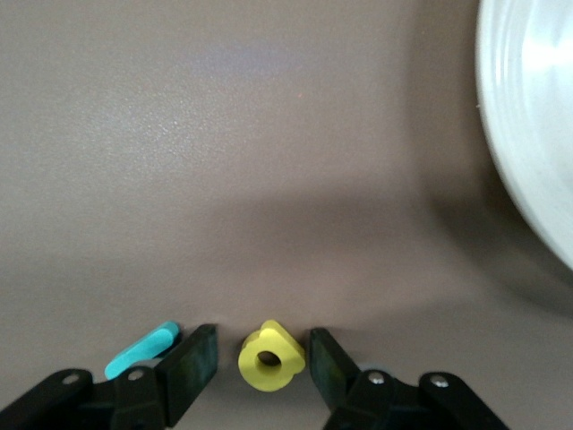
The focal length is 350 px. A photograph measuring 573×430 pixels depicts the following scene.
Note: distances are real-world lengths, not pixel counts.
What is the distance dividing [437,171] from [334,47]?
63 mm

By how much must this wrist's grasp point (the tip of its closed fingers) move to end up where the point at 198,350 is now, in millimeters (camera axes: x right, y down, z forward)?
(-24, -8, -31)

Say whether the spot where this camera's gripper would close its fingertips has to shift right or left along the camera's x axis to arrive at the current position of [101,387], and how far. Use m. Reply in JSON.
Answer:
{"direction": "left", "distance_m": 0.047}

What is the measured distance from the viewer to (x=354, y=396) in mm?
98

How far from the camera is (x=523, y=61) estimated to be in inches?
4.90

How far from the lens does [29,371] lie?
0.503 feet

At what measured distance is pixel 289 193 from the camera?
0.463 ft

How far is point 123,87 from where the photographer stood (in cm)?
13.8

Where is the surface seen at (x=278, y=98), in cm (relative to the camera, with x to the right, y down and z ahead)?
(-0.4, -4.6, 13.7)

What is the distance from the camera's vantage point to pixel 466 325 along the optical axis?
0.145 metres

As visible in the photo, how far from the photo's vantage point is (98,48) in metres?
0.136

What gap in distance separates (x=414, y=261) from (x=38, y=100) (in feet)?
0.548

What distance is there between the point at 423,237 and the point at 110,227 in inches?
5.11

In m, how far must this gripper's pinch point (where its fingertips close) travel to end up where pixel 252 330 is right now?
0.020

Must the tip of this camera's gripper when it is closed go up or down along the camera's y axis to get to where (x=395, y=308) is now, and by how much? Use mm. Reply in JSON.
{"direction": "up", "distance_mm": 21}

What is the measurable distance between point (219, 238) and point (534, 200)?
0.383 feet

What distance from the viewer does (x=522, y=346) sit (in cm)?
14.5

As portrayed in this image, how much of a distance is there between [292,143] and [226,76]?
0.122 feet

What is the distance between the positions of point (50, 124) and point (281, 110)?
95 mm

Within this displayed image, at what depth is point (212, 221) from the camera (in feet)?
0.470

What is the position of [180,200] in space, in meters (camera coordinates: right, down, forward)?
(-0.045, -0.007, 0.143)

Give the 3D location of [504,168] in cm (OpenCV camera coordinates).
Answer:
(7.0, -1.5, 11.1)
